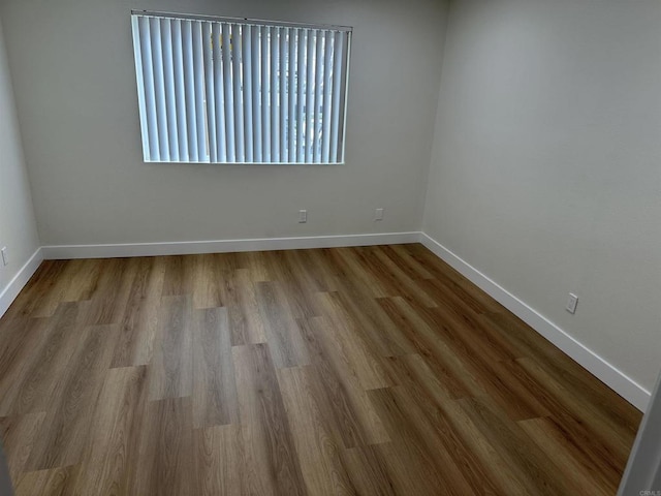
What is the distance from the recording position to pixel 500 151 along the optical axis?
3240mm

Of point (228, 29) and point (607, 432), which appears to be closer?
point (607, 432)

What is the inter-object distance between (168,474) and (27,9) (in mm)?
3338

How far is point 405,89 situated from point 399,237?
1475mm

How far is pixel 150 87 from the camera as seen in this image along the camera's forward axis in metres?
3.46

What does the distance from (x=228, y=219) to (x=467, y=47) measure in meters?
2.60

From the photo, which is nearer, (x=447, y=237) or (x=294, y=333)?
(x=294, y=333)

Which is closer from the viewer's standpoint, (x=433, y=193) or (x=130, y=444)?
(x=130, y=444)

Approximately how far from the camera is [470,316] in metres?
3.07

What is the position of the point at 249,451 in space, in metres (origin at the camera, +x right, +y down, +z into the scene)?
(-0.35, 0.89, 1.84)

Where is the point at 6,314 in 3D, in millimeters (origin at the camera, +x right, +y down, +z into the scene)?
(-2154, 443, 2803)

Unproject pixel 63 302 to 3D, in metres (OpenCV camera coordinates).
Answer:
(-1.90, 0.39, 3.00)

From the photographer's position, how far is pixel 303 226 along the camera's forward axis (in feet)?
13.8

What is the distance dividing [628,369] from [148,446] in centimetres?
245

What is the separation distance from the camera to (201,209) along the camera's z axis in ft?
12.7

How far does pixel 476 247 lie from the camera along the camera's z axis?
11.8 ft

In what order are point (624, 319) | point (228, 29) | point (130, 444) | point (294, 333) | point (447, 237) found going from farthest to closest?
1. point (447, 237)
2. point (228, 29)
3. point (294, 333)
4. point (624, 319)
5. point (130, 444)

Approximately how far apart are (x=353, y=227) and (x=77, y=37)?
2.80 metres

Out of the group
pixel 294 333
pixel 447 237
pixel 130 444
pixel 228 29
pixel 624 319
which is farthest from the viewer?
pixel 447 237

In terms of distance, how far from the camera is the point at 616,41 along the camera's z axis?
2.25 metres

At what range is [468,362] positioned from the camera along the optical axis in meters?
2.54

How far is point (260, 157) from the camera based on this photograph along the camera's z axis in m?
3.87

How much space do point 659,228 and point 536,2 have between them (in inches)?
66.8
